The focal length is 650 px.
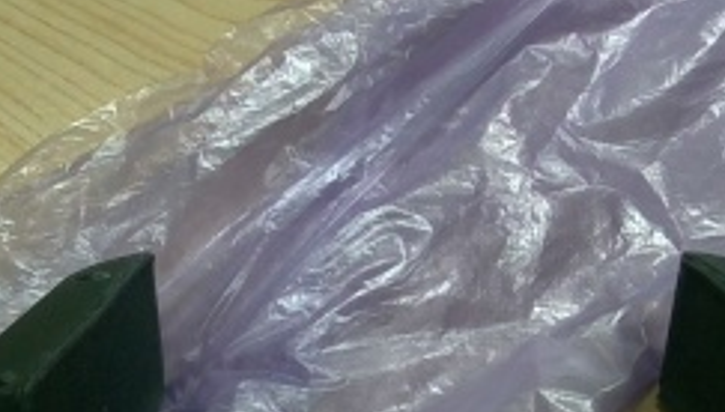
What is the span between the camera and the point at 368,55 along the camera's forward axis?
0.134 metres

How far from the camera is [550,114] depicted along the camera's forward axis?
12.7 cm

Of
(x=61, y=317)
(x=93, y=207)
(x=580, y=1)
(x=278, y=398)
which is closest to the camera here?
(x=61, y=317)

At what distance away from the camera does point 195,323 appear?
98mm

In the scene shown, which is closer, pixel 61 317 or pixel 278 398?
pixel 61 317

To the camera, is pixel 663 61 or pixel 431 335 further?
pixel 663 61

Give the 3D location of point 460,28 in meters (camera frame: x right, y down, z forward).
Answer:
(0.021, -0.037, 0.138)

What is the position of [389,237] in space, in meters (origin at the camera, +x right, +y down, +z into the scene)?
(0.005, 0.006, 0.112)

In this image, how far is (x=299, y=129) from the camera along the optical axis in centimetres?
12.4

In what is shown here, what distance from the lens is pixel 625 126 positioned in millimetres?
125

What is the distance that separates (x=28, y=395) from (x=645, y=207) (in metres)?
0.101

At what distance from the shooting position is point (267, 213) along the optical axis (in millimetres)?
115

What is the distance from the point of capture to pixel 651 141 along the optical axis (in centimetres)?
12.3

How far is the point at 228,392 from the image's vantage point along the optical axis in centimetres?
8.8

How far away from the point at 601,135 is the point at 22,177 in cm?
10.9

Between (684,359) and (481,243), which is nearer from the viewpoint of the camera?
(684,359)

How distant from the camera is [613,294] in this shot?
0.347 feet

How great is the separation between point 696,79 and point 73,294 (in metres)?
0.121

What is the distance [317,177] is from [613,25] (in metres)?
0.073

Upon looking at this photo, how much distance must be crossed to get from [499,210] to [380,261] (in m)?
0.024

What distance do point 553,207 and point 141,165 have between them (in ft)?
0.249

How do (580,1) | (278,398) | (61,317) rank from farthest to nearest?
(580,1)
(278,398)
(61,317)

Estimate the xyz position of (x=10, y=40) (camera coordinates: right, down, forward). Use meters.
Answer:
(-0.075, -0.035, 0.141)
